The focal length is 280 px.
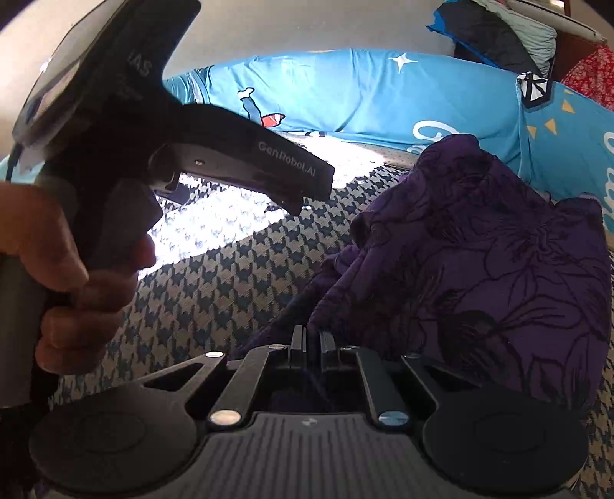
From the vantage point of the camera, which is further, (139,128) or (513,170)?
(513,170)

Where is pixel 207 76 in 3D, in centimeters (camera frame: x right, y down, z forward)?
(-24.9, -46.6, 55.7)

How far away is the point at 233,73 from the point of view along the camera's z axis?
1.687 feet

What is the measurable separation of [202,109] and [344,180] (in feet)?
0.89

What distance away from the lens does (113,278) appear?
102mm

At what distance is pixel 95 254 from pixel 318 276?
6.29 inches

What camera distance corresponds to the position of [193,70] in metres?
0.55

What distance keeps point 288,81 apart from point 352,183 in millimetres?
286

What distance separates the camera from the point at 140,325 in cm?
20.4

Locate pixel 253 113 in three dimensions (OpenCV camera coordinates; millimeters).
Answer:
(-116, -321, 532)

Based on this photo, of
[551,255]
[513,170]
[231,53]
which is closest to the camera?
[551,255]

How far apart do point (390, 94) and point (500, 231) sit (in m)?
0.29

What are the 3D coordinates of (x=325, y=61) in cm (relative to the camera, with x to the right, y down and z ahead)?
(2.9, -35.2, 40.0)

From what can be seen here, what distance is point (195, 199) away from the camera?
0.35 meters

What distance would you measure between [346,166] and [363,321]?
0.922 ft

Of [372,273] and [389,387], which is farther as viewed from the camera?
[372,273]

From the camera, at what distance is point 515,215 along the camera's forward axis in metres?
0.20

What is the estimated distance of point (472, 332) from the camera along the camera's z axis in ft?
0.45

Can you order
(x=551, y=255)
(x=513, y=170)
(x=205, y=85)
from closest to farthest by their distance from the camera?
1. (x=551, y=255)
2. (x=513, y=170)
3. (x=205, y=85)

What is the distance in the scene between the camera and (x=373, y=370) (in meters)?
0.08

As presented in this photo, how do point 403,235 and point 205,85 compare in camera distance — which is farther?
point 205,85

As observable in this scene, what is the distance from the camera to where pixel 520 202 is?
0.696 feet

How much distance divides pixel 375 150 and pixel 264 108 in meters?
0.27
